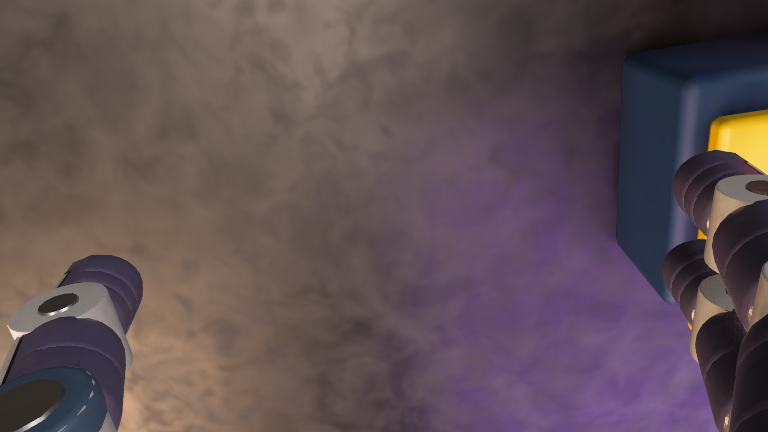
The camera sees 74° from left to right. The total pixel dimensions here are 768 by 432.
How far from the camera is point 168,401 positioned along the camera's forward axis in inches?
19.35

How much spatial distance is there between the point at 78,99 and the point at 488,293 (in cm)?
34.7

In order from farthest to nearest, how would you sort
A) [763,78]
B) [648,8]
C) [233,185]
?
[233,185] → [648,8] → [763,78]

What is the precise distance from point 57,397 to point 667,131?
12.33 inches

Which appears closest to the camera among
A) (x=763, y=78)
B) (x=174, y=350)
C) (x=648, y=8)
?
(x=763, y=78)

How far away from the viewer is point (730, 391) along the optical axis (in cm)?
8.6

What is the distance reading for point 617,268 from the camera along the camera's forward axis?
42.0 centimetres

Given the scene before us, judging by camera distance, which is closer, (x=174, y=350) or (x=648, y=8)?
(x=648, y=8)

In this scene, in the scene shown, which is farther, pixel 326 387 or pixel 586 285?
pixel 326 387

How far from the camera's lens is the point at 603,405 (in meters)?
0.487

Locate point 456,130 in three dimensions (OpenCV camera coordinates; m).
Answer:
(0.053, -0.062, 0.370)

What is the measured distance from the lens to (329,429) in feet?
1.659

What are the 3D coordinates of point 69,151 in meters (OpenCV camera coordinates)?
(-0.235, -0.048, 0.380)

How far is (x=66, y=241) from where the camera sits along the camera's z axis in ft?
1.360

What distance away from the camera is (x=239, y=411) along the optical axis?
496 mm

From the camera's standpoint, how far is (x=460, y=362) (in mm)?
466

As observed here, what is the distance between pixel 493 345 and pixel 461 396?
0.067 m

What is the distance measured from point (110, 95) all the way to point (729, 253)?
1.262 ft

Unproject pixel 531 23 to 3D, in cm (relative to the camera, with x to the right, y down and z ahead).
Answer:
(9.8, -12.7, 33.7)

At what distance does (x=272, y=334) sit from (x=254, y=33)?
255mm

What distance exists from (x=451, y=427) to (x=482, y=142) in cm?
29.3

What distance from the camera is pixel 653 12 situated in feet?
1.093

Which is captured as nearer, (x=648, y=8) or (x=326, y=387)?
(x=648, y=8)
